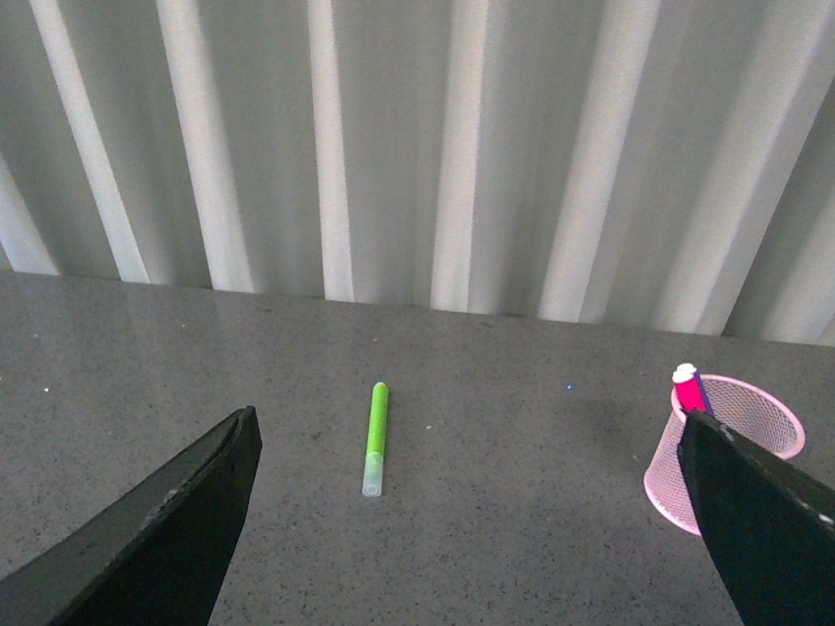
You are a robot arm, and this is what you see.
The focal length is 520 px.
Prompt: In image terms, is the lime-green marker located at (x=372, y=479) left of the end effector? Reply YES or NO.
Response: YES

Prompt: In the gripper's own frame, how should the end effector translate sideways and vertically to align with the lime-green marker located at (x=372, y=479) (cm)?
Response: 4.6 centimeters left and 26.4 centimeters down.

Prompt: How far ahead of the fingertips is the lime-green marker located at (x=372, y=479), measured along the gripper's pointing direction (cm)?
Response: 23.4 centimeters forward.

